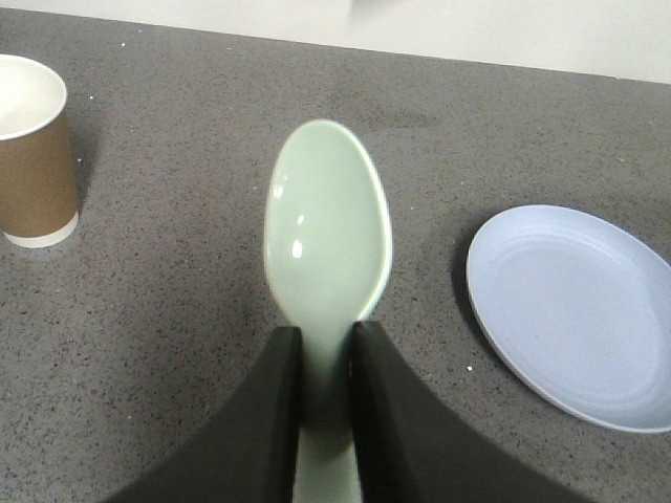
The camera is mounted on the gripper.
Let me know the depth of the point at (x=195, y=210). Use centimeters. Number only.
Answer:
48.2
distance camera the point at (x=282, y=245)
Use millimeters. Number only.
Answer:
129
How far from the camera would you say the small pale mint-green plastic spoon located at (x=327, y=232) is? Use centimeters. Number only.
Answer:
12.7
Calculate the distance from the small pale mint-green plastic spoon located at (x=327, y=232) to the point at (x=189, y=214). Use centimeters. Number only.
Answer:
37.2
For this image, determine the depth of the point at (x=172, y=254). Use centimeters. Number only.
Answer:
44.7
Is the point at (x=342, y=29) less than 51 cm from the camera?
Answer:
no
